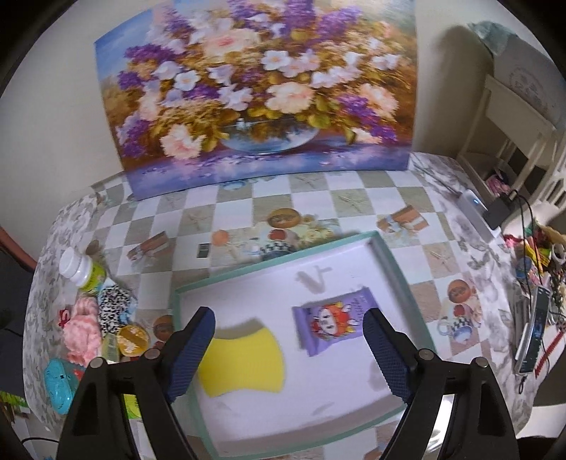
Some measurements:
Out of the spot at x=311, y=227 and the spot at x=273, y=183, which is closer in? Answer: The spot at x=311, y=227
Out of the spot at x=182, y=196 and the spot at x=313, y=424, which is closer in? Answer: The spot at x=313, y=424
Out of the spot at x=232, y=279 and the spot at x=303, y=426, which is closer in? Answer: The spot at x=303, y=426
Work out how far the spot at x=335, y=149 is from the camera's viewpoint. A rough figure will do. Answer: 36 cm
